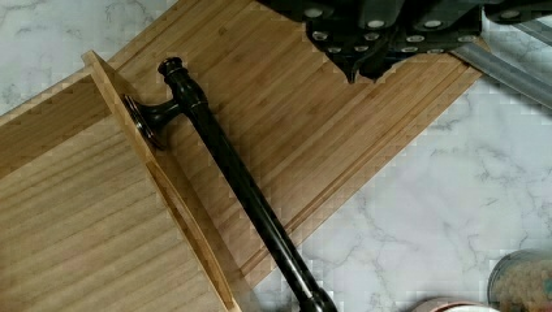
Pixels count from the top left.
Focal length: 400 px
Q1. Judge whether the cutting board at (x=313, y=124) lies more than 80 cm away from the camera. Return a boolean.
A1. False

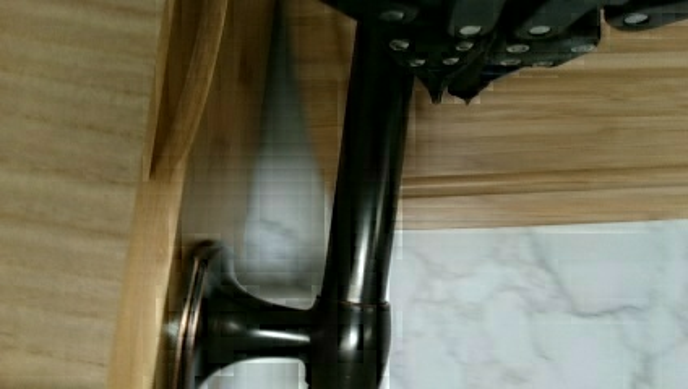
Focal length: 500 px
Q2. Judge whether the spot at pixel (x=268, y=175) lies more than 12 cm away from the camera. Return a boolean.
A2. True

